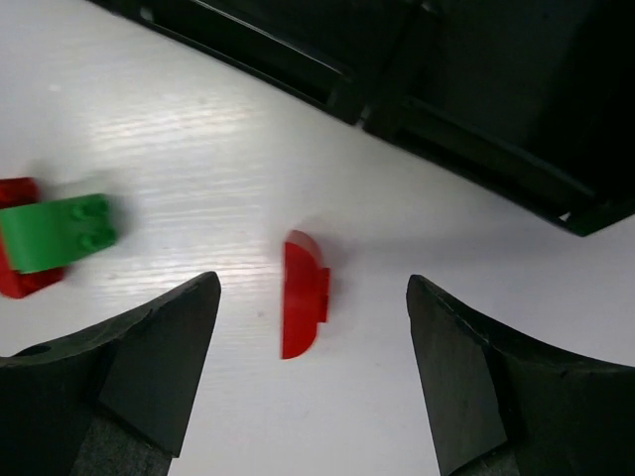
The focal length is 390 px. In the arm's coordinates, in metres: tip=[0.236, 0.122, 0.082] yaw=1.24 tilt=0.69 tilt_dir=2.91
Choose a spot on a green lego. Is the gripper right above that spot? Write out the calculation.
Green lego: at (47, 235)
Going straight down, the gripper lands at: (327, 244)
Gap right in the image ≈ -0.137 m
Gap up in the image ≈ 0.010 m
Image right, in the arm's axes = (cos(yaw), sin(yaw)) = (cos(1.24), sin(1.24)) = (0.325, 0.946)
Image up, in the arm's axes = (-sin(yaw), cos(yaw)) = (-0.946, 0.325)
Move = gap right × image right + gap up × image up = -0.137 × (0.325, 0.946) + 0.010 × (-0.946, 0.325) = (-0.054, -0.126) m
New position = tip + move = (0.236, 0.122) + (-0.054, -0.126) = (0.182, -0.004) m
Distance to move = √((-0.054)² + (-0.126)²) = 0.137 m
Lined up (within 0.02 m)? 0.137 ≥ 0.02, so no
